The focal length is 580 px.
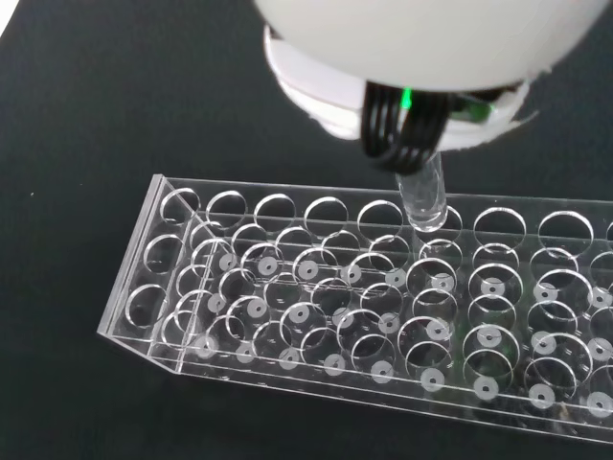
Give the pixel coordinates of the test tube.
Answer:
(422,197)

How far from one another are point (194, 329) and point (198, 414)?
4.3cm

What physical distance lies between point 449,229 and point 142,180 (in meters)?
0.20

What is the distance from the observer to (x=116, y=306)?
0.25 metres

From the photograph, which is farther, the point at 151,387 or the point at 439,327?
the point at 151,387

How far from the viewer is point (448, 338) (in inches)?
11.06

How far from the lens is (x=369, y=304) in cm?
29.8

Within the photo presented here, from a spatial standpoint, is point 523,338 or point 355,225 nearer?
point 523,338

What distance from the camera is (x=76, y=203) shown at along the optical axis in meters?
0.38

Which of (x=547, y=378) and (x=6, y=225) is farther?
(x=6, y=225)

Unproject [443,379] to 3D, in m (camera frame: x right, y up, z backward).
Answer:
(0.063, -0.069, -0.275)

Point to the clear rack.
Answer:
(316, 287)

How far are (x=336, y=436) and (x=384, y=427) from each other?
0.02 m

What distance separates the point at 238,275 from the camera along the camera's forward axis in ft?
1.06

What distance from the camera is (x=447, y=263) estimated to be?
293 millimetres

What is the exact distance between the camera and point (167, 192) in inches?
10.92

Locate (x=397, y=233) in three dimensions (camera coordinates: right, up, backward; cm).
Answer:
(4.5, -0.1, -30.0)

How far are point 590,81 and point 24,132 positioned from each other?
1.217 ft

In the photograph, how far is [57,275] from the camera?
0.36 metres
